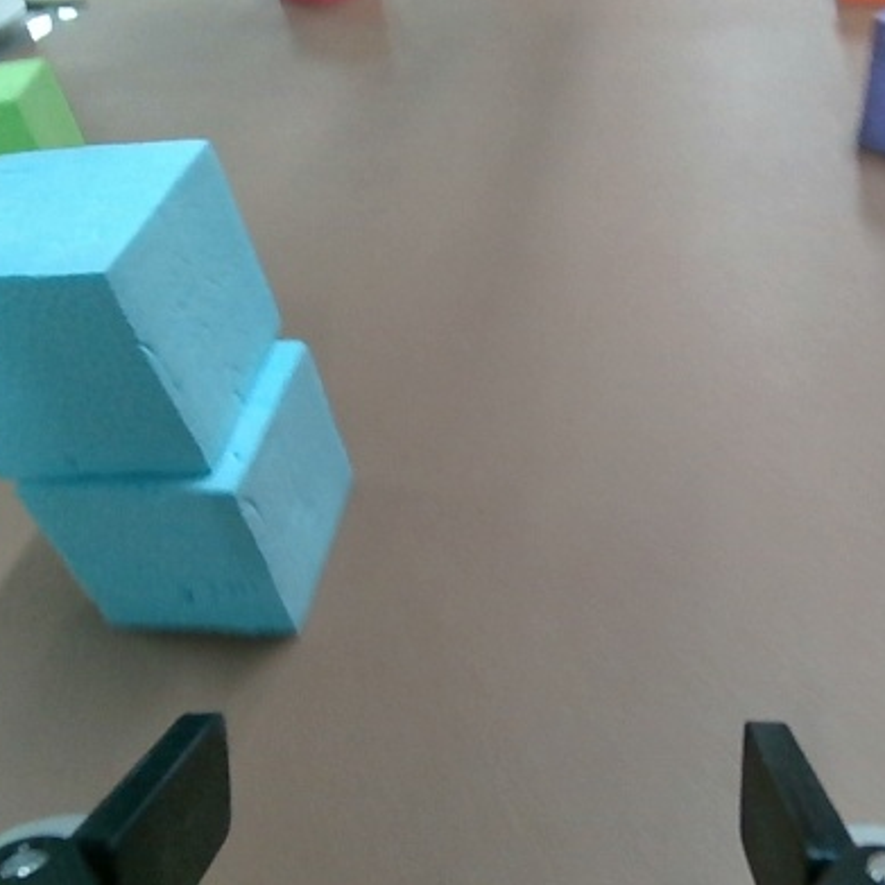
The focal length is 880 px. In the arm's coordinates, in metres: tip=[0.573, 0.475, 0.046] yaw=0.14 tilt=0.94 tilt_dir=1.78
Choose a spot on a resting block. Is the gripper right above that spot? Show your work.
Resting block: at (80, 304)
Where the gripper would land: (526, 851)
Gap right in the image ≈ -0.081 m
Gap up in the image ≈ 0.069 m
Image right, in the arm's axes = (cos(yaw), sin(yaw)) = (cos(0.14), sin(0.14)) = (0.990, 0.140)
Image up, in the arm's axes = (-sin(yaw), cos(yaw)) = (-0.140, 0.990)
Move = gap right · image right + gap up · image up = -0.081 · (0.990, 0.140) + 0.069 · (-0.140, 0.990) = (-0.090, 0.057) m
Target = tip + move = (0.573, 0.475) + (-0.090, 0.057) = (0.483, 0.532) m
Distance to move = √((-0.090)² + 0.057²) = 0.107 m
Lined up (within 0.02 m)? 0.107 ≥ 0.02, so no
